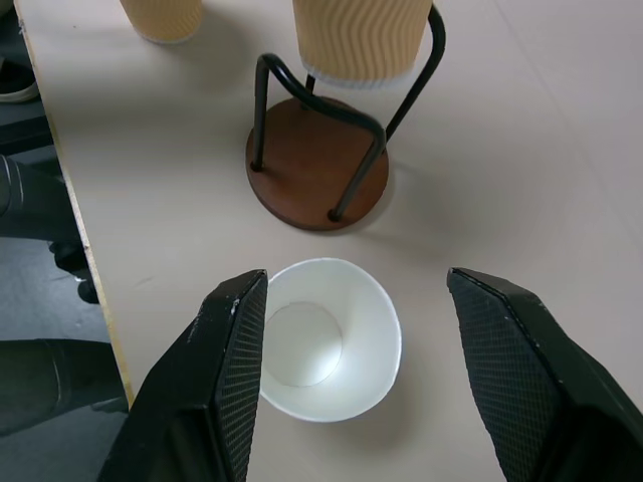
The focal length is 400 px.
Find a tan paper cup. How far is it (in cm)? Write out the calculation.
Pixel: (162, 20)
Edge pixels: (131, 21), (200, 21)
Span in pixels = 200 - 131 = 69 px
Real span ~ 4.9 cm
Depth = focal length * real span / span in pixels = 400 * 4.9 / 69 = 28.4 cm
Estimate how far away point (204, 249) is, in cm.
26.5
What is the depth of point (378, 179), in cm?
28.8
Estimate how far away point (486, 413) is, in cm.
8.2
